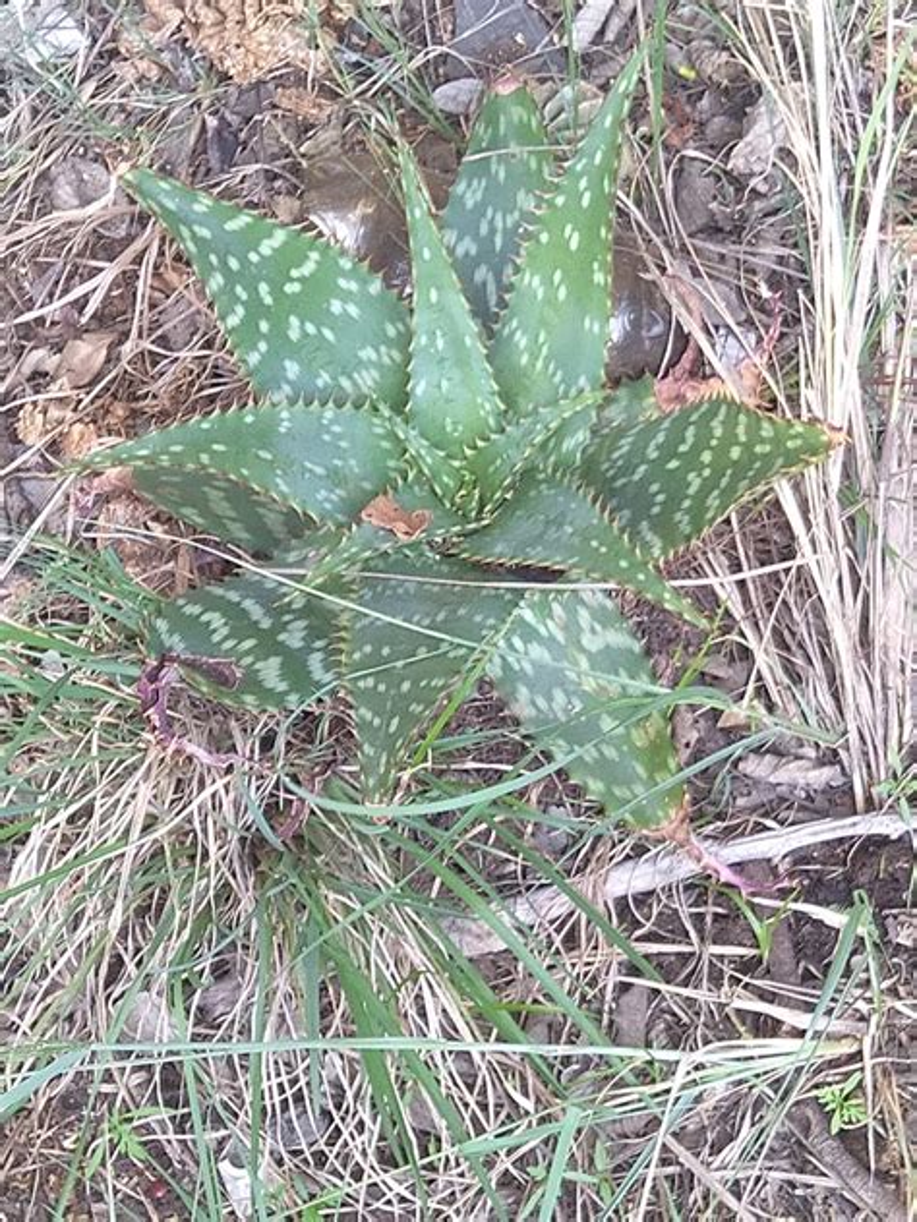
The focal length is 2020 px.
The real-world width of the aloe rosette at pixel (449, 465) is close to 35.3 centimetres.
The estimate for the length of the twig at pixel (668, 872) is 24.3 centimetres.
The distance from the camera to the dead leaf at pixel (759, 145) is 108.2 centimetres.
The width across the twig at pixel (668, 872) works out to 1.9 centimetres.
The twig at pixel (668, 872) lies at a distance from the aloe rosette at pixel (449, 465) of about 25.6 centimetres.
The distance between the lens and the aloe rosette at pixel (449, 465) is 96.0 centimetres.
